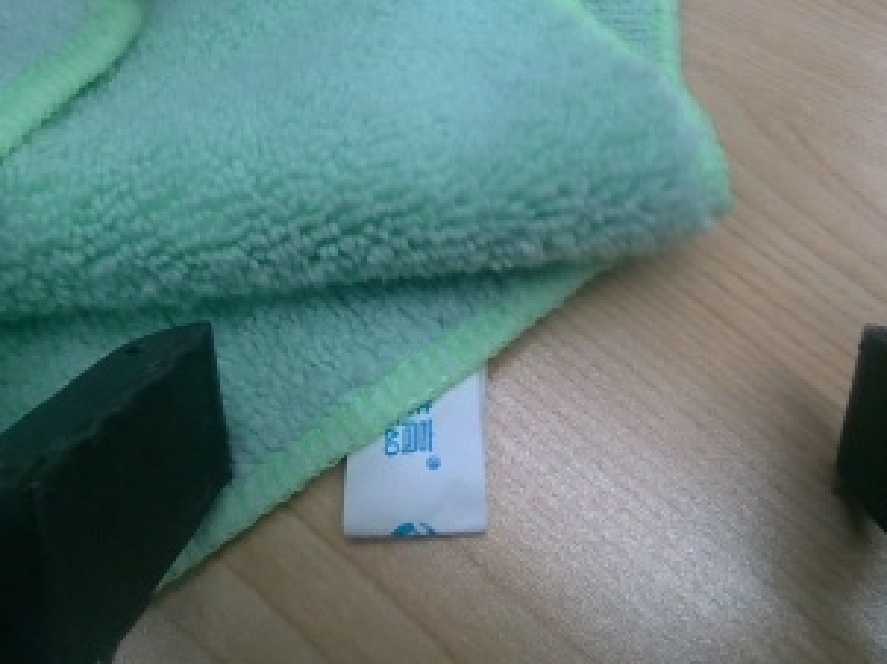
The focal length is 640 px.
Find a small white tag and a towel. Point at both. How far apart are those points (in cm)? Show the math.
Small white tag: pixel (412, 492), depth ≈ 9.2 cm
Towel: pixel (374, 142), depth ≈ 9.5 cm
Difference across the image ≈ 5.2 cm
Depth difference = 9.5 - 9.2 = 0.3 cm
Straight-line distance = √(difference across the image² + depth difference²) = √(5.2² + 0.3²) = 5.2 cm
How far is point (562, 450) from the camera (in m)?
0.096
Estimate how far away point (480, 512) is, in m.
0.091
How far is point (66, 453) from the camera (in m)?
0.056
